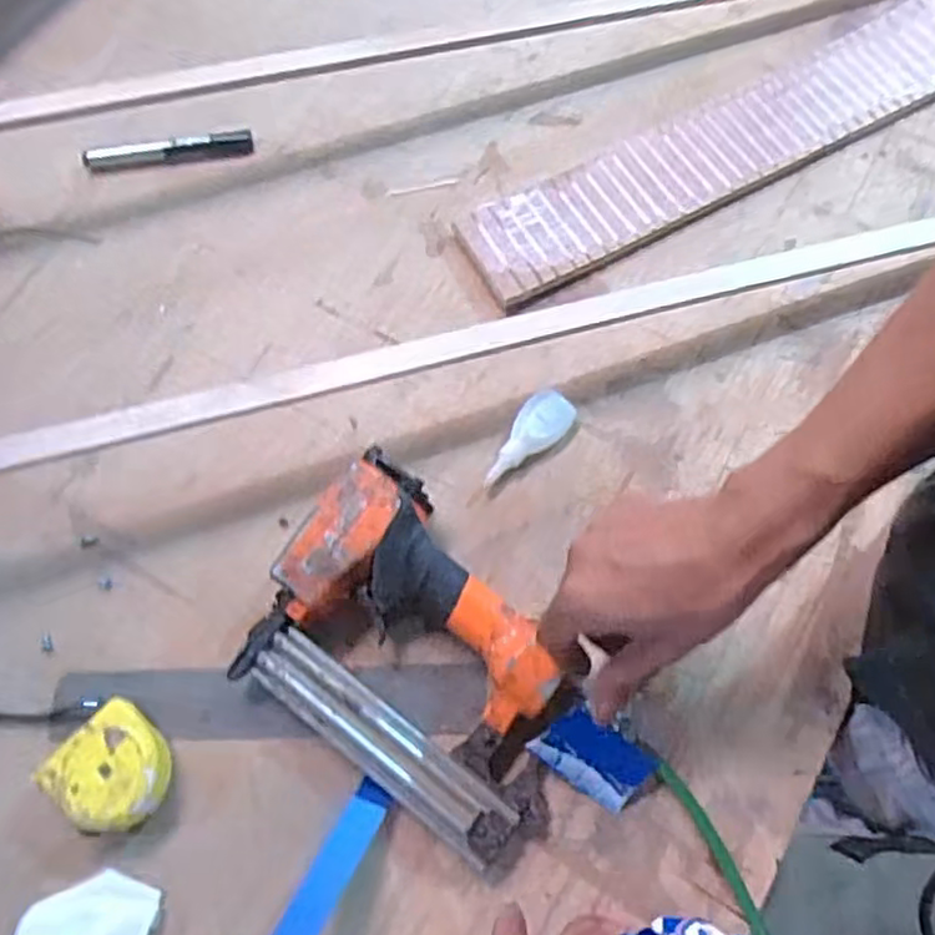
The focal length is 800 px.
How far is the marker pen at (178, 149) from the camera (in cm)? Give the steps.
Opposite edges: (83, 164), (254, 142)
True size parallel to the image plane ≈ 14.8 cm
Size in the image = √((254 - 83)² + (164 - 142)²) = 172 px
Depth = focal length · true size / size in the image = 800 · 14.8 / 172 = 68.8 cm
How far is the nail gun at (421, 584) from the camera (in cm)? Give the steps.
Opposite edges: (287, 542), (536, 737)
True size parallel to the image plane ≈ 20.1 cm
Size in the image = √((536 - 287)² + (737 - 542)²) = 316 px
Depth = focal length · true size / size in the image = 800 · 20.1 / 316 = 50.9 cm
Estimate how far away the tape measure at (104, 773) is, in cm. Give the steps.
Opposite edges: (64, 816), (159, 730)
True size parallel to the image plane ≈ 8.0 cm
Size in the image = √((159 - 64)² + (816 - 730)²) = 128 px
Depth = focal length · true size / size in the image = 800 · 8.0 / 128 = 50.0 cm
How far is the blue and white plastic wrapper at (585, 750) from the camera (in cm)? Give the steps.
Opposite edges: (549, 726), (644, 793)
True size parallel to the image plane ≈ 7.3 cm
Size in the image = √((644 - 549)² + (793 - 726)²) = 116 px
Depth = focal length · true size / size in the image = 800 · 7.3 / 116 = 50.3 cm
